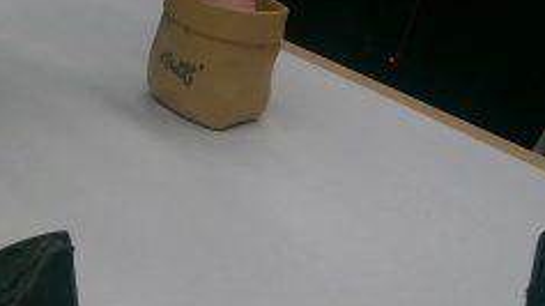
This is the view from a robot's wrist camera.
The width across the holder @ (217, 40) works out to 8 centimetres.
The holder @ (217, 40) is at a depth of 30 centimetres.
